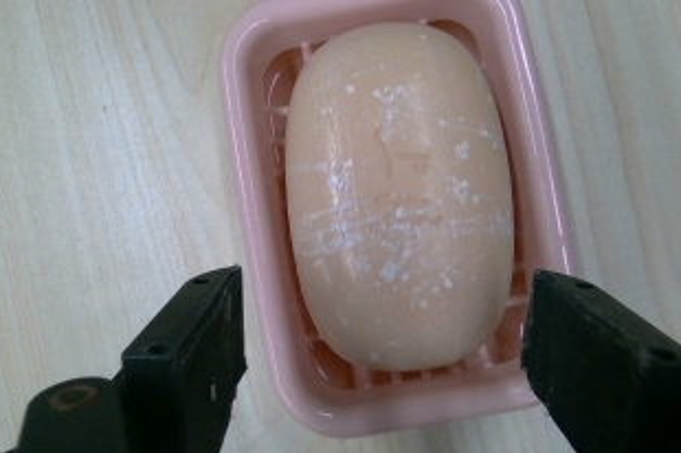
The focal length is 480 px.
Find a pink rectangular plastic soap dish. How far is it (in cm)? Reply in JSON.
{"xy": [345, 401], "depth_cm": 12.8}
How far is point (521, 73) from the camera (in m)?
0.13
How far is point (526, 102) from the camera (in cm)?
12.7
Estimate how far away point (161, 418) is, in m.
0.07
